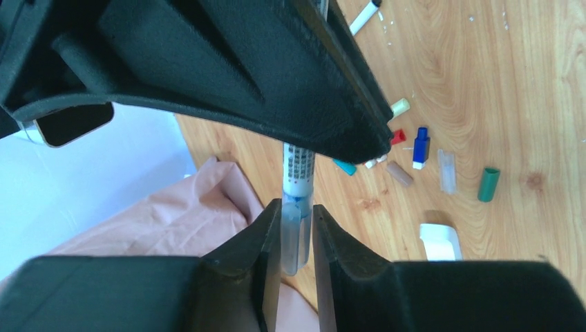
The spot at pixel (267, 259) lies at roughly 7.8 centimeters from the camera.
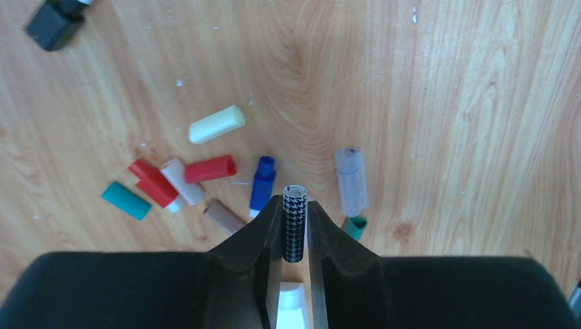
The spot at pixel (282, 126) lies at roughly 16.3 centimeters from the camera.
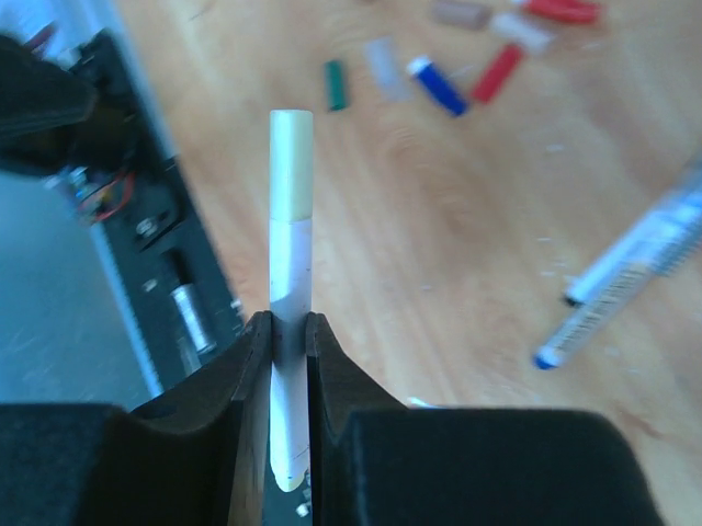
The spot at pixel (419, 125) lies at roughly 28.6 centimeters from the camera.
